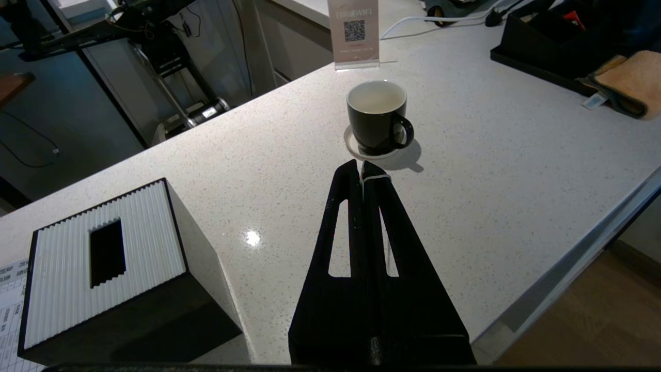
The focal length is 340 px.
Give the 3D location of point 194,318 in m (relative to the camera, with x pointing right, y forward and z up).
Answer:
(-0.136, 0.329, -0.126)

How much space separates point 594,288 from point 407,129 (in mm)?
1224

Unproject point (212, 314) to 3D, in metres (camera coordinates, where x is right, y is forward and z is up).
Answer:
(-0.121, 0.339, -0.125)

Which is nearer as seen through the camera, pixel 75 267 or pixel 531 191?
pixel 75 267

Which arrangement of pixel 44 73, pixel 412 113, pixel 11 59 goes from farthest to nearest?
pixel 44 73
pixel 11 59
pixel 412 113

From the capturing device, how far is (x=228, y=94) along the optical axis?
188.7cm

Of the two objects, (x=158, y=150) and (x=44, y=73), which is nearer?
(x=158, y=150)

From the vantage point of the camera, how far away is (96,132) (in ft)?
4.972

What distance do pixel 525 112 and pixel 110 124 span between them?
1.670m

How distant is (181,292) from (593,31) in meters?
0.810

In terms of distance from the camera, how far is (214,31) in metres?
1.642

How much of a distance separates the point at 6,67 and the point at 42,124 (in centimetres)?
24.1

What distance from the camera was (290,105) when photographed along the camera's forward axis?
2.234ft

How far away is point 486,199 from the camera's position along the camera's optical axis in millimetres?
482

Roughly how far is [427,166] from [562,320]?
1.042m

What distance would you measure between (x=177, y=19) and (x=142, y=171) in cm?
114.0

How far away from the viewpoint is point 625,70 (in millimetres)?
578

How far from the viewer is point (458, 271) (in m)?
0.418

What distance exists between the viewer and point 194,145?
2.069 feet

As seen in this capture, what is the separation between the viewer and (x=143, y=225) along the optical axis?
32.1 centimetres

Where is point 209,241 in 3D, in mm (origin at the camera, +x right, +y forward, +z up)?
(-178, 488, -72)

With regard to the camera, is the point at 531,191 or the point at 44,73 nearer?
the point at 531,191

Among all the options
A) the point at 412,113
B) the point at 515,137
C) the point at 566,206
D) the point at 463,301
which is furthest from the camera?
the point at 412,113
